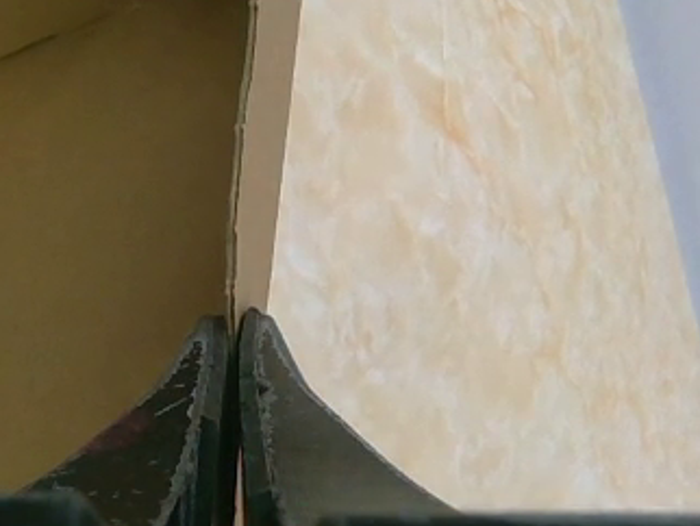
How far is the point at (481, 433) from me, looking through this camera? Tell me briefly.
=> The distance from the camera to the point at (481, 433) is 0.453 meters.
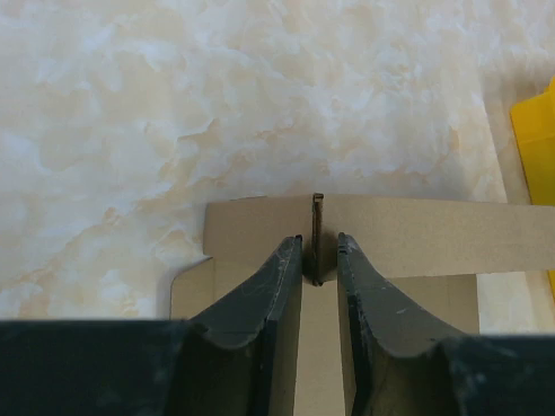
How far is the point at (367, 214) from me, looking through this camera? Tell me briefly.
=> The distance from the camera to the point at (367, 214) is 0.154 meters.
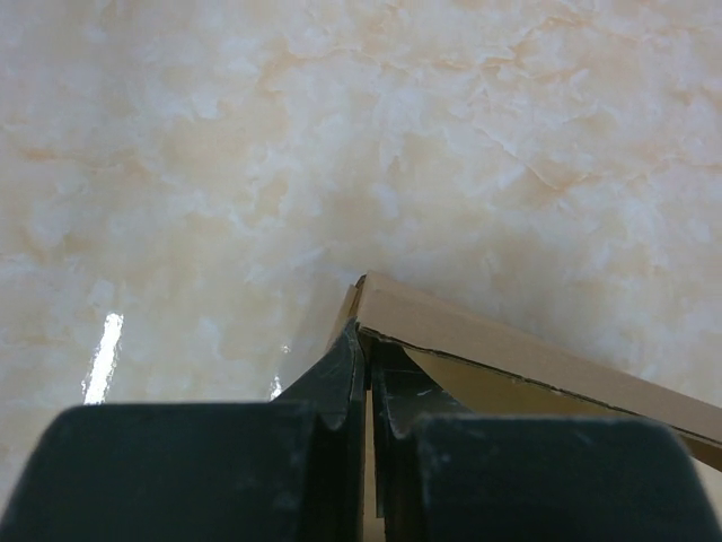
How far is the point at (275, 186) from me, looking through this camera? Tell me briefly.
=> The distance from the camera to the point at (275, 186) is 0.277 meters.
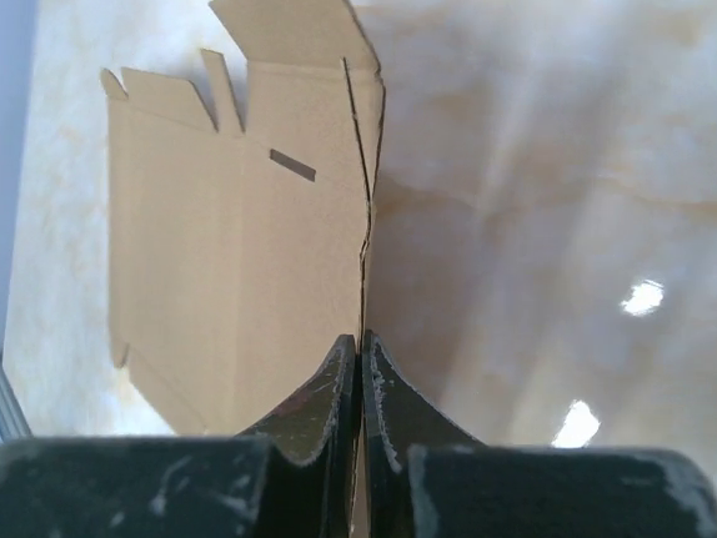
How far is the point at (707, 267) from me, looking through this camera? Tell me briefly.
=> The distance from the camera to the point at (707, 267) is 0.137 meters.
